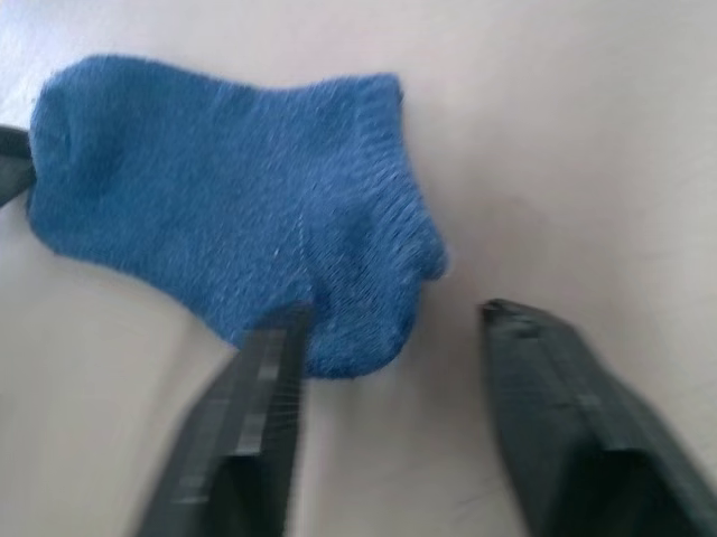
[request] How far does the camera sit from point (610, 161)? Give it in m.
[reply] approx. 0.109 m
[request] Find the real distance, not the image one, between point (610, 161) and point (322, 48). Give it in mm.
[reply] approx. 100 mm
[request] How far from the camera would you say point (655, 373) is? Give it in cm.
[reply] approx. 9.1 cm
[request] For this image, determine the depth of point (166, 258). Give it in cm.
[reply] approx. 12.5 cm
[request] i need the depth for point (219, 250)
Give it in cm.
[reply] approx. 12.0 cm
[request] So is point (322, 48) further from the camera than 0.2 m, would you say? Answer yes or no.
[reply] no
